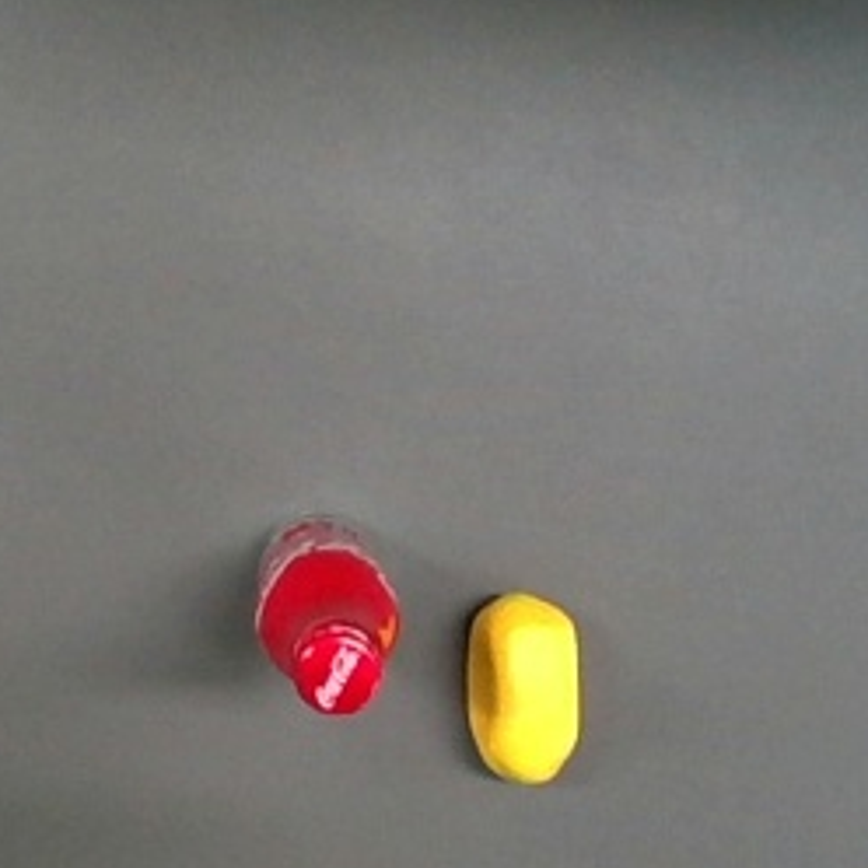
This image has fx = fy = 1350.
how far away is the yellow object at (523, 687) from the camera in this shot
56 cm
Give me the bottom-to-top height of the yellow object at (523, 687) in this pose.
5 cm
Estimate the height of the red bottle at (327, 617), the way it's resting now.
19 cm
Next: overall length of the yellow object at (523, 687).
8 cm
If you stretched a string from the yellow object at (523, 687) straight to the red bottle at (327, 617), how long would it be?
16 cm
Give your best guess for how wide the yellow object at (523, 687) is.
5 cm
